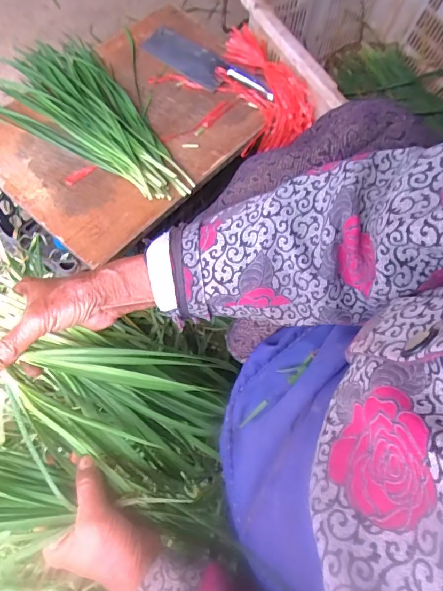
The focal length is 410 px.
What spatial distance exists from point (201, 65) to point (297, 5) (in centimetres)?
37.0

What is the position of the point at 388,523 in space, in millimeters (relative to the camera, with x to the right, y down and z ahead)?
(86, 118, 217)

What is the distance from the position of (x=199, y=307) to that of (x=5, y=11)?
1425mm

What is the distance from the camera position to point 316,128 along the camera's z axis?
60.1 centimetres

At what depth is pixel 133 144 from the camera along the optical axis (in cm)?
67.3

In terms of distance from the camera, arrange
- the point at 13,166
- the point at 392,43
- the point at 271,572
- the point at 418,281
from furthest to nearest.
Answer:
the point at 392,43 > the point at 13,166 > the point at 271,572 > the point at 418,281

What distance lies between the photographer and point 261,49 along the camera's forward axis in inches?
31.18

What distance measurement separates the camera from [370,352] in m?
0.276

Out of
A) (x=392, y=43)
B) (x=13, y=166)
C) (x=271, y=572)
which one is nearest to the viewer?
(x=271, y=572)

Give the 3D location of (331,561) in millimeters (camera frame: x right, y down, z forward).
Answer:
(56, 137, 216)

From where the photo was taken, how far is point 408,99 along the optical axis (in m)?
1.035

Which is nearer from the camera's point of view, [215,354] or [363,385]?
[363,385]

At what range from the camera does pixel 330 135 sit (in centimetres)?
44.5

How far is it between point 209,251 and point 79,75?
1.867ft

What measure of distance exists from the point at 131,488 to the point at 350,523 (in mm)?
224

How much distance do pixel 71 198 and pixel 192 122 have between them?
0.262 meters

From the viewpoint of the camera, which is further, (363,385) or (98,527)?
(98,527)

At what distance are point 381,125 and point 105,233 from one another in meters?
0.415

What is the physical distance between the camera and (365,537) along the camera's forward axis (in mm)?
218

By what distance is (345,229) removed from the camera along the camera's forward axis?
1.126 ft

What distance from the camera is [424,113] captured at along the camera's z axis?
3.289 ft

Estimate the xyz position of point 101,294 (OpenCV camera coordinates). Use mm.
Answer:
(-110, -1, 375)

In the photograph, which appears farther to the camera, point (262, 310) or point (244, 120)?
point (244, 120)
